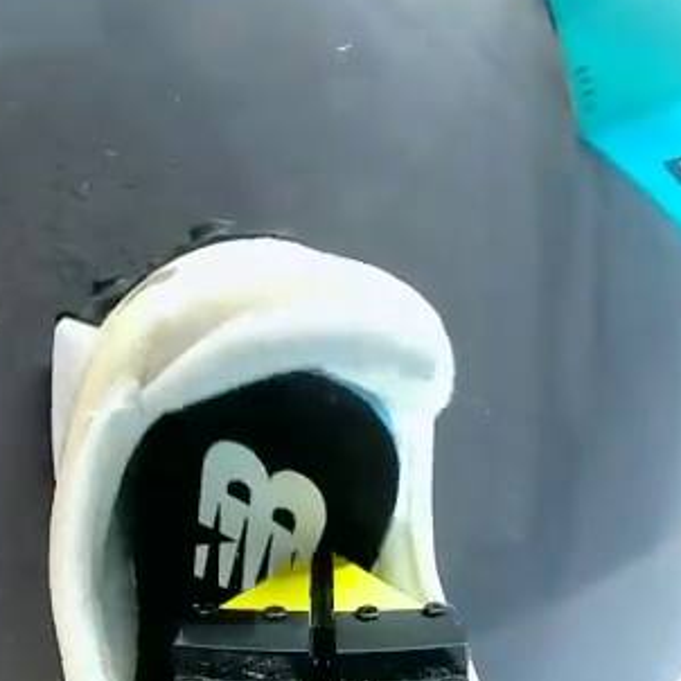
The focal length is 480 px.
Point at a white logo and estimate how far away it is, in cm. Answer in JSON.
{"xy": [262, 513], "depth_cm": 9.9}
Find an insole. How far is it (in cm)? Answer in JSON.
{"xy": [278, 472], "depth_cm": 9.7}
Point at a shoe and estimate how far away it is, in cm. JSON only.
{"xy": [217, 452], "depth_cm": 9.5}
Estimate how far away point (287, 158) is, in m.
0.183
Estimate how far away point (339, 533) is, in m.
0.103
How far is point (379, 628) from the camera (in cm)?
8.0
